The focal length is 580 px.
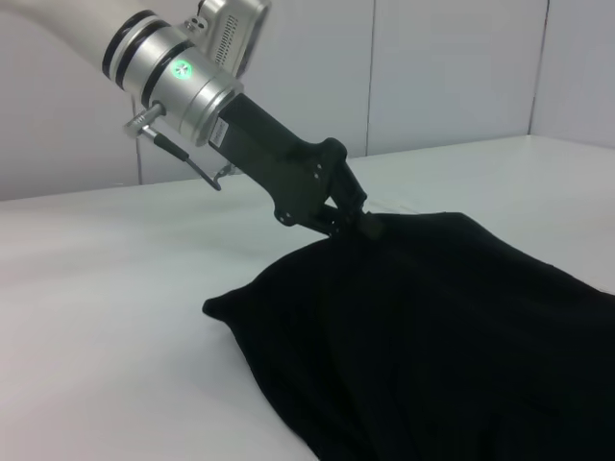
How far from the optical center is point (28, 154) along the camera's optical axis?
77.7 centimetres

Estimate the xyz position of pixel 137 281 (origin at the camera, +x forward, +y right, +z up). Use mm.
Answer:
(498, -150, -43)

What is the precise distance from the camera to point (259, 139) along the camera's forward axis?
0.438 m

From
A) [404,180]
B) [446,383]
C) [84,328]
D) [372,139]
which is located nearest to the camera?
[446,383]

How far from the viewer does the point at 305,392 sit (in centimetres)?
34.3

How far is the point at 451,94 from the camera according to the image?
108.8 centimetres

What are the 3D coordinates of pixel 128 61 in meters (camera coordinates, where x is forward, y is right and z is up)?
(0.427, -0.135, 0.124)

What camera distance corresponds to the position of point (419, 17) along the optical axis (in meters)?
1.005

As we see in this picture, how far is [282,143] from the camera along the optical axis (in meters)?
0.438

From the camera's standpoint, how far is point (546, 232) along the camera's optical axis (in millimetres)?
628

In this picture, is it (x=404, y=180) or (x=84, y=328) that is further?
(x=404, y=180)

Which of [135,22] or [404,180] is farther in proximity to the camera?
[404,180]

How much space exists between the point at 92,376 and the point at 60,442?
61mm

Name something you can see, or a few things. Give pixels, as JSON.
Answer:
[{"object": "shirt", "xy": [432, 326]}]

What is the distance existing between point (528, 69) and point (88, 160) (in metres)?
0.845

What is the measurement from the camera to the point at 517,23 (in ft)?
3.642

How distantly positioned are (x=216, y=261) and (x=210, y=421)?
234 millimetres

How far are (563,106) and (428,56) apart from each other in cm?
31.3
